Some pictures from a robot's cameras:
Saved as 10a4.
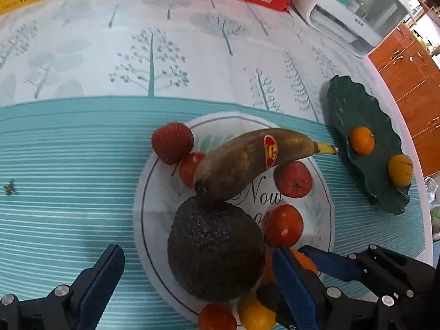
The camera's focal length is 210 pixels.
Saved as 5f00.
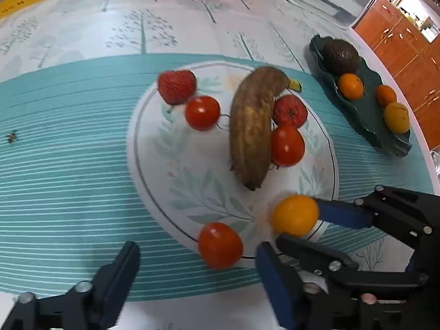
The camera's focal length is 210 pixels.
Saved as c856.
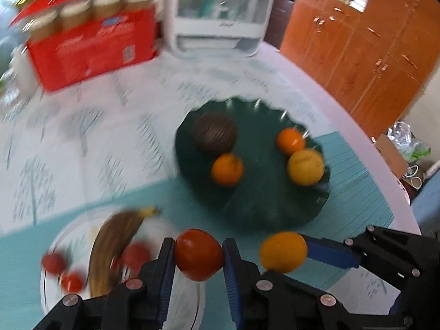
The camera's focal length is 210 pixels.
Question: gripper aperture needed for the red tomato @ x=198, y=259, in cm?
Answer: 2.6 centimetres

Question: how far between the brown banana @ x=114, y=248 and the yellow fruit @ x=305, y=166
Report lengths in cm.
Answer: 25.5 centimetres

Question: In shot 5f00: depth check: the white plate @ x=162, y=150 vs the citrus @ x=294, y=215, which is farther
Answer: the white plate

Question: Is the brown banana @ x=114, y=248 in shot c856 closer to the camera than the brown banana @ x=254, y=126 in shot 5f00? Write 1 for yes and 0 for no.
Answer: 0

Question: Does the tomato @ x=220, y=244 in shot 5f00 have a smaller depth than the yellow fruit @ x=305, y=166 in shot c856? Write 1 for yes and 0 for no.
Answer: 1

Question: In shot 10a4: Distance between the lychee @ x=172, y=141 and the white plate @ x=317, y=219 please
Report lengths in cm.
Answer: 16.2 centimetres

